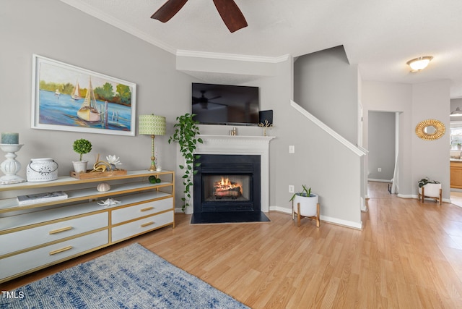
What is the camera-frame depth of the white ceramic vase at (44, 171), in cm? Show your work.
Edge pixels: (26, 169), (58, 169)
Physical span across the line of sight: about 27.0 cm
Apparent span = 58 - 26 = 32 px
Focal length: about 190 px
Depth = focal length * physical span / apparent span = 190 * 27.0 / 32 = 160.3 cm
